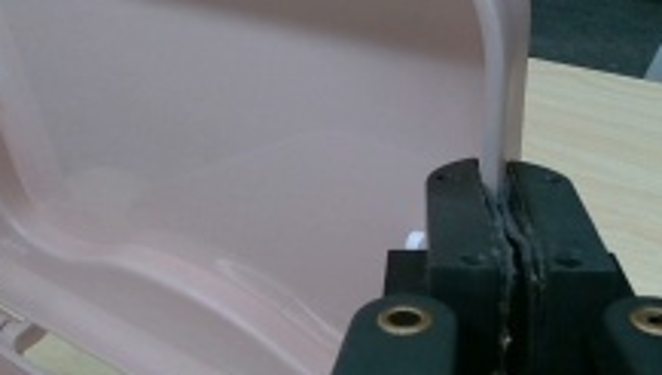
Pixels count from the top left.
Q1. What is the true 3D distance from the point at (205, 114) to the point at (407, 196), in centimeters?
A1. 6.6

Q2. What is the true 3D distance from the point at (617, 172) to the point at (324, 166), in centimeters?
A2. 31.5

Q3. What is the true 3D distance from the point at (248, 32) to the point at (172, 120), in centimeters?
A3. 4.4

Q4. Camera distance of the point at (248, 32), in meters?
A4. 0.159

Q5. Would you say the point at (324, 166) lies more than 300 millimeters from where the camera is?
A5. nope

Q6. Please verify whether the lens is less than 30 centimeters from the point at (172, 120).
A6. yep

